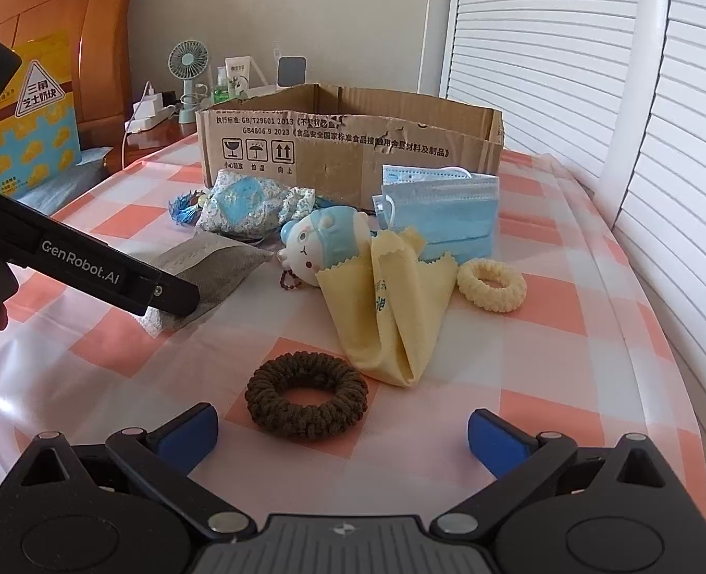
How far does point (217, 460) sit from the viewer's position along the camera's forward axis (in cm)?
13.1

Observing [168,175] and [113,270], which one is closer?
[113,270]

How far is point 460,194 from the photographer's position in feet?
0.792

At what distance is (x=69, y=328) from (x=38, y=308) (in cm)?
4.4

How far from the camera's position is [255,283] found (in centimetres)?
22.6

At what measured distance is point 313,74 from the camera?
3.222 ft

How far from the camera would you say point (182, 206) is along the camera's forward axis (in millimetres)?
308

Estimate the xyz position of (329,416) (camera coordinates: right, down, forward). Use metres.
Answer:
(-0.009, 0.047, 0.137)

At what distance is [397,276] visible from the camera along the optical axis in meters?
0.175

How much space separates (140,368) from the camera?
16.6 cm

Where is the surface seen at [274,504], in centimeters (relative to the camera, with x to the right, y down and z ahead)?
(-2.7, 7.6, 11.9)

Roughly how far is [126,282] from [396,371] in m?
0.124

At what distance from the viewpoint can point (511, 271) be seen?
0.225 metres

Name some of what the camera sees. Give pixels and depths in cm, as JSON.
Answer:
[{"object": "wooden headboard", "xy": [96, 41], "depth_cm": 63.9}, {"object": "blue patterned sachet", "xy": [242, 203], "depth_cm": 24.4}, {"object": "blue-white toy", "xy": [320, 249], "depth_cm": 20.1}, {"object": "yellow cloth", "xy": [393, 307], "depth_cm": 17.3}, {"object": "brown scrunchie", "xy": [307, 388], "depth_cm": 16.2}, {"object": "grey pouch", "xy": [206, 270], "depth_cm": 20.9}]

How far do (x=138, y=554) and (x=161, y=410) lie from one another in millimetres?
120

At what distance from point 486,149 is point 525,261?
0.084 m

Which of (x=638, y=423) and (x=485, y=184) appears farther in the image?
(x=485, y=184)

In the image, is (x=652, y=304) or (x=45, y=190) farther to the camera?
(x=45, y=190)
